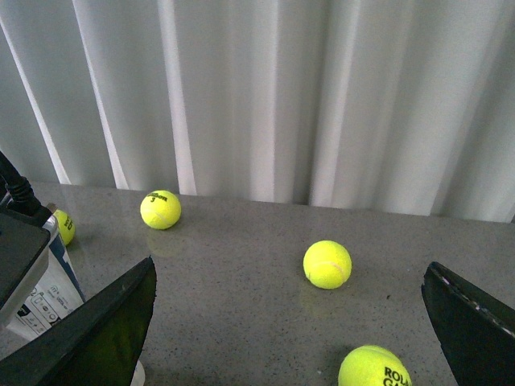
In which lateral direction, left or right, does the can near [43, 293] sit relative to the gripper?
left
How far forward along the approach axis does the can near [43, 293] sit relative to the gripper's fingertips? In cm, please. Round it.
9 centimetres
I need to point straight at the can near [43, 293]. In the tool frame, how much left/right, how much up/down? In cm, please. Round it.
left 16 centimetres, down 11 centimetres
